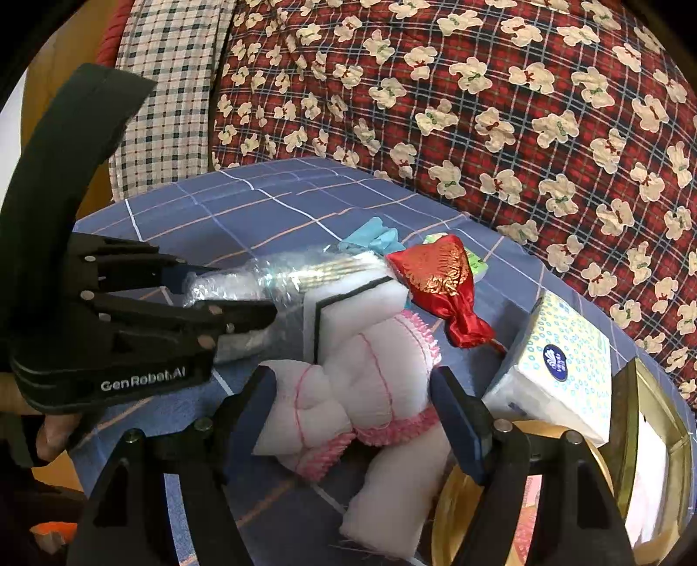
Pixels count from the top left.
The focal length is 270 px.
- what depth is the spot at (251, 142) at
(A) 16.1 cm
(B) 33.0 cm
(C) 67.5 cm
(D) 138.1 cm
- C
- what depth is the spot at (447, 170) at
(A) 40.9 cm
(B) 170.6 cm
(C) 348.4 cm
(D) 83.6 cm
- A
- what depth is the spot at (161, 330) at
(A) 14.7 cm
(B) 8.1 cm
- B
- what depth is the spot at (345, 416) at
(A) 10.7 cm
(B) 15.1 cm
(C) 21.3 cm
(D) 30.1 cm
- A
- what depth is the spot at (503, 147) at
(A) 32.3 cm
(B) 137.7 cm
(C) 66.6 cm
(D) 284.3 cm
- A
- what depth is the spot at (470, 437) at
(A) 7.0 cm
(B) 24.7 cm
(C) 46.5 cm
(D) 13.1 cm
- A
